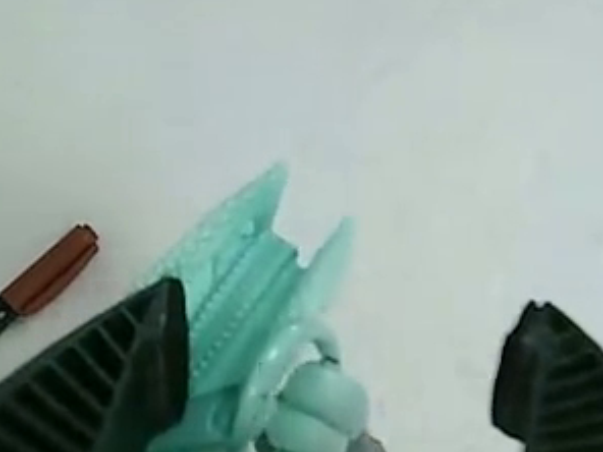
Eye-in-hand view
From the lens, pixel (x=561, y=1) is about 339 mm away.
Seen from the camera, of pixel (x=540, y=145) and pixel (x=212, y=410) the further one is pixel (x=540, y=145).
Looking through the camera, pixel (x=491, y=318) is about 308 mm away.
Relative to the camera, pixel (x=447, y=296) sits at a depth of 310 mm.
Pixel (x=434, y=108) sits 329 mm from the camera.
